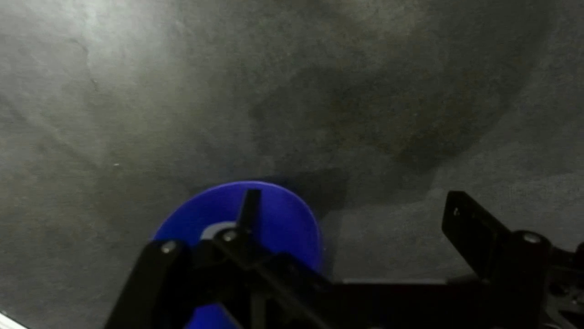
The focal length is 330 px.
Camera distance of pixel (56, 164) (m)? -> ~0.168 m
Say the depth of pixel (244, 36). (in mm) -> ~139 mm
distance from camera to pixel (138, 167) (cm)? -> ~17.3 cm
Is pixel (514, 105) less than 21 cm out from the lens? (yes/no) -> yes
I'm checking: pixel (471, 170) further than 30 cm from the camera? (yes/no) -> no
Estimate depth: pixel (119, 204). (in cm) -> ~18.6 cm
